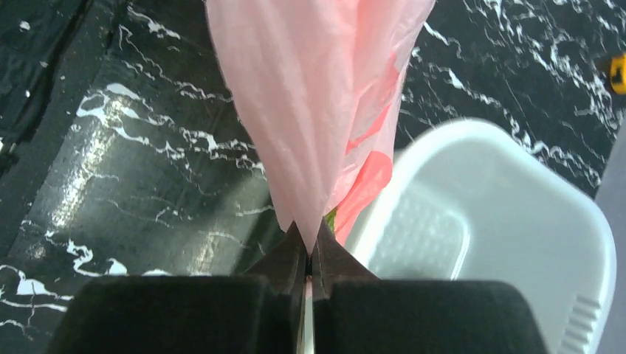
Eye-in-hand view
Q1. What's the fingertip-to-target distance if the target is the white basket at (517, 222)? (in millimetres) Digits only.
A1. 309

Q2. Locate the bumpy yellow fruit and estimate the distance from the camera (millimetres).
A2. not visible

